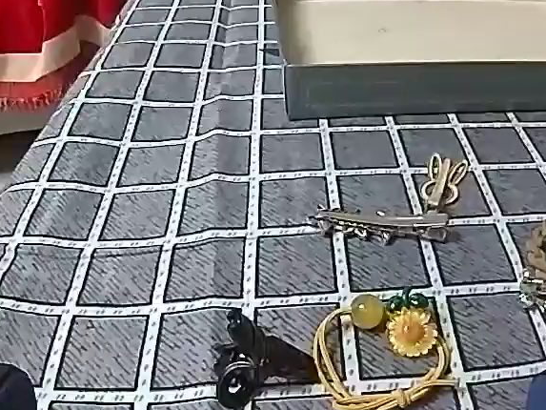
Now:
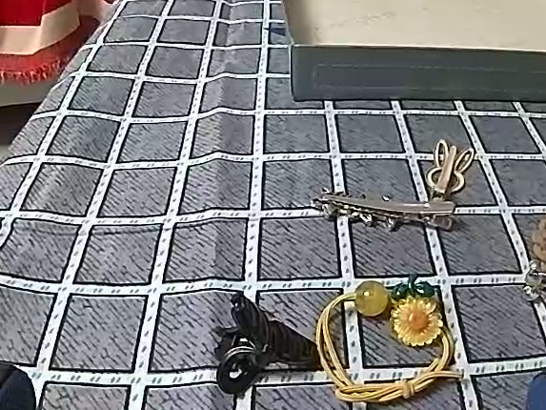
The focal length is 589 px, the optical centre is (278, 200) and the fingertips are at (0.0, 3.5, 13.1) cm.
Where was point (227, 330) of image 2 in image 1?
[226, 347]
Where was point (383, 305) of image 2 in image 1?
[379, 318]
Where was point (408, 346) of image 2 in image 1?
[404, 357]
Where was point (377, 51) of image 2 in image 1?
[371, 68]
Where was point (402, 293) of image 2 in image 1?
[397, 305]
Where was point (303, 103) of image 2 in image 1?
[298, 122]
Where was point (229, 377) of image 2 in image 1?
[228, 392]
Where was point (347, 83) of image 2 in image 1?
[341, 100]
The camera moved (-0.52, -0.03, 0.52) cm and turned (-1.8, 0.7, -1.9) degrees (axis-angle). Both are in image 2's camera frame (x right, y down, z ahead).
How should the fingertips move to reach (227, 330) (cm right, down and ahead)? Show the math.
Match in image 1: (226, 347)
Lens distortion: too large to triangulate
Depth ≈ 19.7 cm
Right of the camera ≈ -1.7 cm
Down from the camera ≈ 4.5 cm
From the fingertips = (right, down, depth) − fingertips = (-1.7, 4.5, 19.7) − (0.0, 3.5, 13.1) = (-1.7, 1.0, 6.6) cm
Between the fingers? no
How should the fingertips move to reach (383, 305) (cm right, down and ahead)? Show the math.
Match in image 1: (379, 318)
Lens distortion: small
With the camera's turn undone = (379, 318) rotated by (1.8, -0.7, 1.9) degrees = (367, 302)
Disparity in x = 367 − 383 = -16 px
Pixels from centre = 367 − 278 = 89 px
Depth = (focal length × move right − pixels from centre × move ahead) / disparity = (589 × (-0.52) − 89 × 0.52) / (-16) = (-306.28 − 46.28) / (-16) = -352.56 / (-16) = 22.0 cm
Right of the camera = (x − centre x) × depth / focal length = (383 − 278) × 22.0 / 589 = 3.9 cm
Down from the camera = (y − centre y) × depth / focal length = (305 − 200) × 22.0 / 589 = 3.9 cm
From the fingertips = (right, down, depth) − fingertips = (3.9, 3.9, 22.0) − (0.0, 3.5, 13.1) = (3.9, 0.4, 8.9) cm
Between the fingers? no
